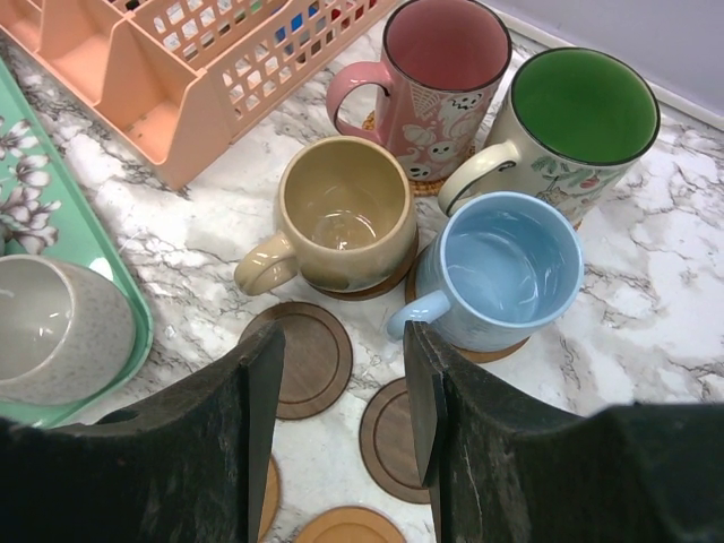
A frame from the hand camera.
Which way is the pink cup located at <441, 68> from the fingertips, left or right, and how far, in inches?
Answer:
It's 2.7 inches to the right.
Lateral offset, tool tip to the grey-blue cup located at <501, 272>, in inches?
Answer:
4.7 inches to the right to line up with the grey-blue cup located at <501, 272>.
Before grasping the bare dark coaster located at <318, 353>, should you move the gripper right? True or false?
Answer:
false
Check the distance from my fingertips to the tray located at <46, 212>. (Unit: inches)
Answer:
That's about 13.7 inches.
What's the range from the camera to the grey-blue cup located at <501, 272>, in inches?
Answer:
Close to 14.2 inches.
